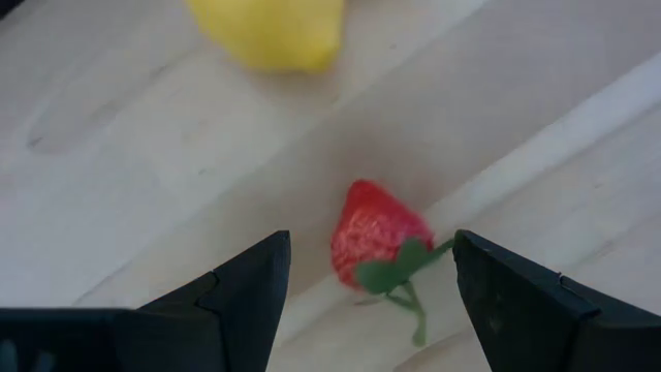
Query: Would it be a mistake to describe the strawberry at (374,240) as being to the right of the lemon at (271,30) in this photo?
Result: No.
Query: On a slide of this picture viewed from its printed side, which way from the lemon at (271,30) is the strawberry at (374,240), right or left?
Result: Right.
